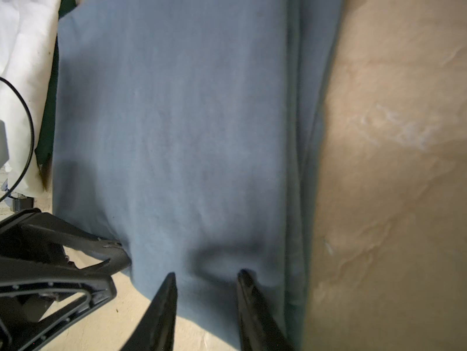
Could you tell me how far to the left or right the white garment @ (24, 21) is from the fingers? I'd say 22.5cm left.
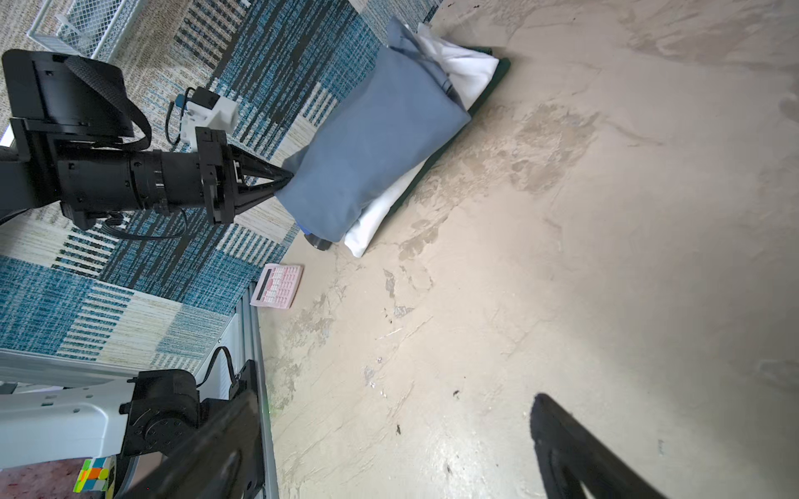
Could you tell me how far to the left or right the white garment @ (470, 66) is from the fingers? I'd say 8.4cm right.
